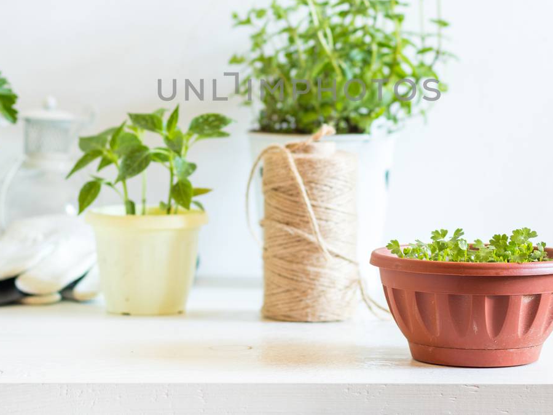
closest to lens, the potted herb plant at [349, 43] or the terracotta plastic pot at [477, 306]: the terracotta plastic pot
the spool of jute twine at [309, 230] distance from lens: 123 cm
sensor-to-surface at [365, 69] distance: 135 cm
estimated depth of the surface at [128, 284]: 126 cm
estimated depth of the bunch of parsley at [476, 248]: 110 cm
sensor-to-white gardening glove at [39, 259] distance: 130 cm
